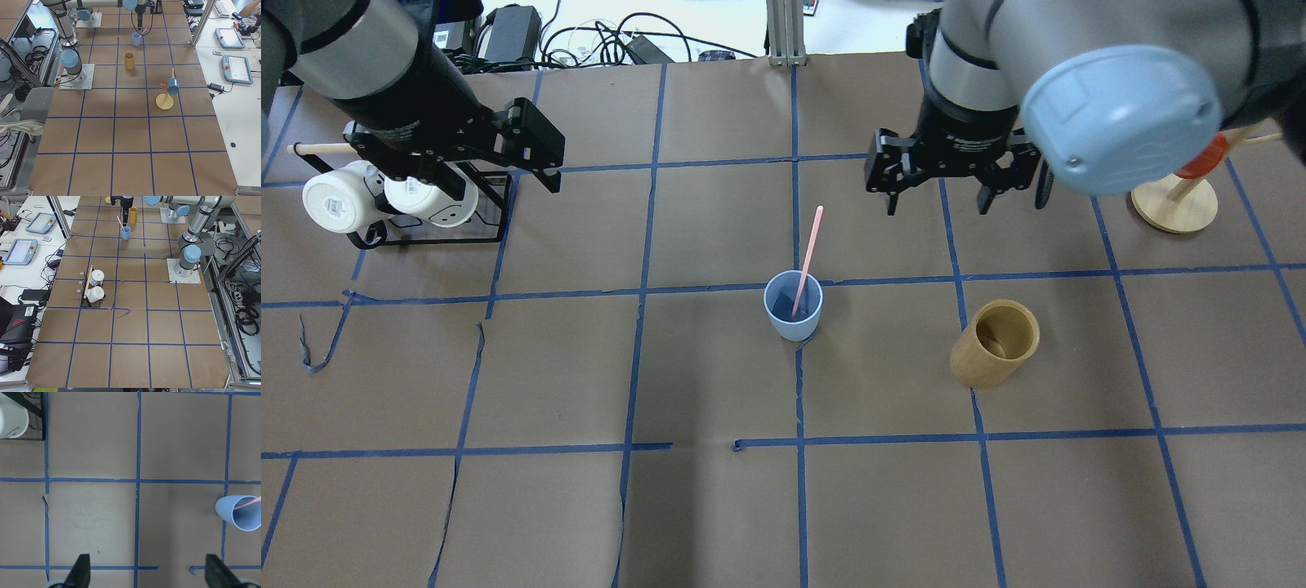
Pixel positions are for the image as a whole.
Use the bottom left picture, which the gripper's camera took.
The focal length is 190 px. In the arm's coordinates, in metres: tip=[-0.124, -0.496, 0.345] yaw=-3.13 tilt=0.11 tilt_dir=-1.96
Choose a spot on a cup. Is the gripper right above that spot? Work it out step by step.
Cup: at (238, 513)
Spot straight below the gripper: (131, 510)
Offset right in the image ≈ 0.282 m
Offset up in the image ≈ -0.010 m
Image right, in the arm's axes = (cos(yaw), sin(yaw)) = (cos(-3.13), sin(-3.13)) = (-1.000, -0.012)
Image up, in the arm's axes = (-sin(yaw), cos(yaw)) = (0.012, -1.000)
Move = offset right × image right + offset up × image up = 0.282 × (-1.000, -0.012) + (-0.010) × (0.012, -1.000) = (-0.282, 0.007) m
Goal = tip + move = (-0.124, -0.496) + (-0.282, 0.007) = (-0.406, -0.489) m
Distance to move = √((-0.282)² + 0.007²) = 0.282 m
Lined up (within 0.02 m)? 0.282 ≥ 0.02, so no
